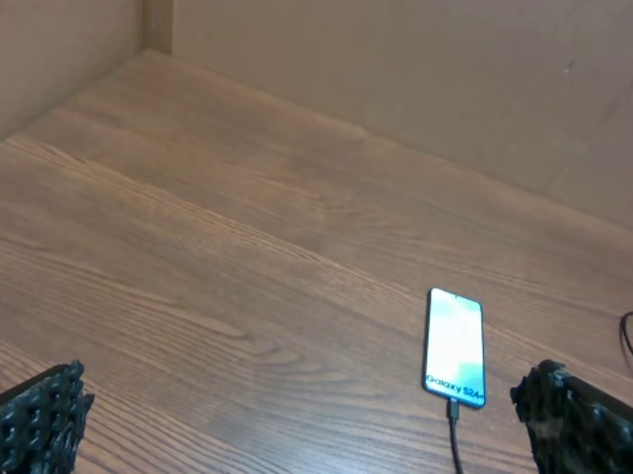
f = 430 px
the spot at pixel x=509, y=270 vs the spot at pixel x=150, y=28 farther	spot at pixel x=150, y=28
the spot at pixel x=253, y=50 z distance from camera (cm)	83.5
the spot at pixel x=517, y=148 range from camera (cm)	82.6
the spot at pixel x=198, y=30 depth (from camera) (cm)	84.0
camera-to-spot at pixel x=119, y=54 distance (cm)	82.0
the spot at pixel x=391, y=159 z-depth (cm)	82.1
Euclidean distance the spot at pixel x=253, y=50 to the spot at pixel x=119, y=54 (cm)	26.6
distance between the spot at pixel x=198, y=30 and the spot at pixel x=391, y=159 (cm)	46.1
